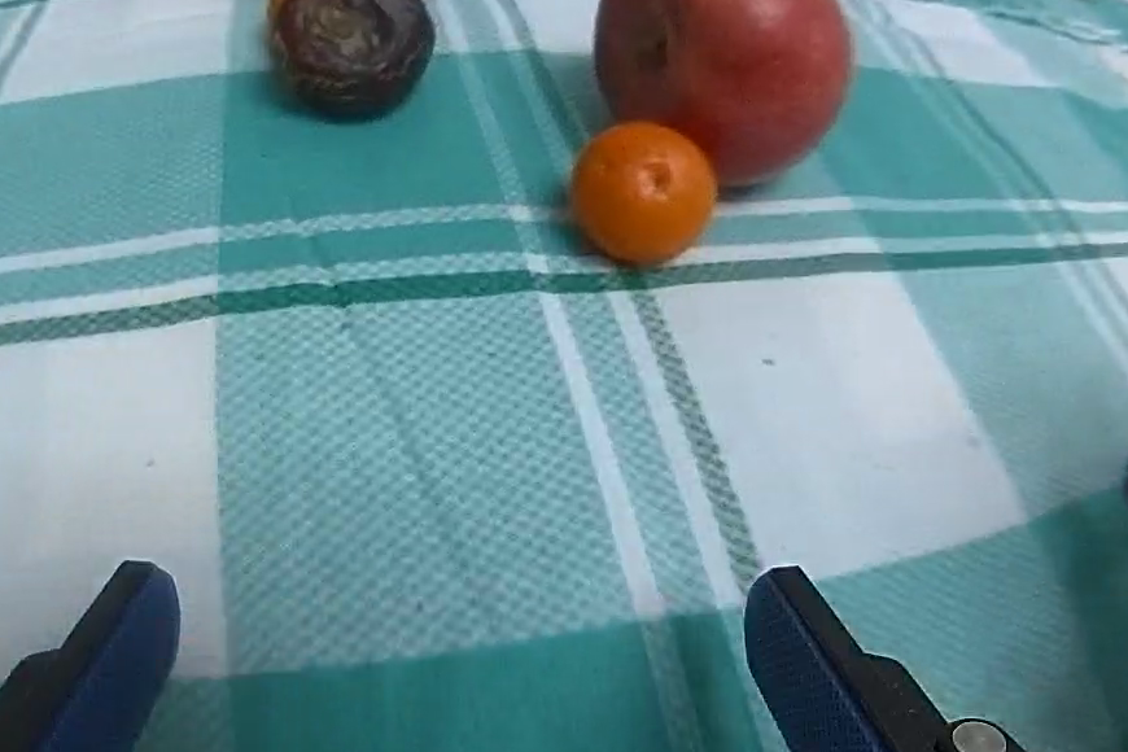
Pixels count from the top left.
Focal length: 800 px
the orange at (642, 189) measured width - 0.034m.
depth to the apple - 0.167m.
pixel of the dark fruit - (350, 46)
